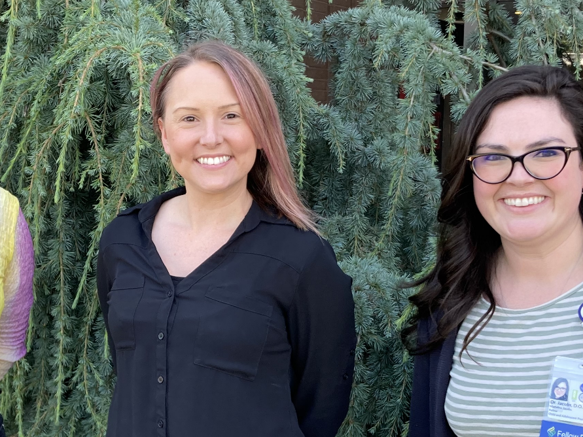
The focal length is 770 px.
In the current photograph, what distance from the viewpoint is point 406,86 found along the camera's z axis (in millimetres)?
2189

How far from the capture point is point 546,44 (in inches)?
87.4

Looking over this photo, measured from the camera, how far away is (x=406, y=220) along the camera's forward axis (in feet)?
7.81

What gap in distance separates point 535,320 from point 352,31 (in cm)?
126

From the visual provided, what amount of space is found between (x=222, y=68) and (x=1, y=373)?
1025mm

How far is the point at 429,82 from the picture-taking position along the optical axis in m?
2.20

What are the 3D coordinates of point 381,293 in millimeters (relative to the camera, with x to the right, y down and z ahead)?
(229, 193, 1990)

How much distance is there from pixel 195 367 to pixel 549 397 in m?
0.66

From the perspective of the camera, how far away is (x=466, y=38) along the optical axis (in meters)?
2.44

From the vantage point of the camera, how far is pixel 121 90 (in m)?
1.98

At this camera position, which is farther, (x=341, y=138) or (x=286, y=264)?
(x=341, y=138)

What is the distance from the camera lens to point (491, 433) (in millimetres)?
1478

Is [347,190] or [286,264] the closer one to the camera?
[286,264]

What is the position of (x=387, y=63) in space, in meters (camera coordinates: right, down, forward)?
(0.29, -0.47, 2.33)

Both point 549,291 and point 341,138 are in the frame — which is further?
point 341,138

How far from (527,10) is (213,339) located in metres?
1.37

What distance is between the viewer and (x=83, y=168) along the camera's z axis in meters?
2.05

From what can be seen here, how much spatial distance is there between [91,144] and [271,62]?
22.0 inches

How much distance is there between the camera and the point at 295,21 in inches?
97.9

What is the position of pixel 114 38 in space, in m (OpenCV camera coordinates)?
(-0.43, -0.43, 1.84)

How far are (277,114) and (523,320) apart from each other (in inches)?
25.8
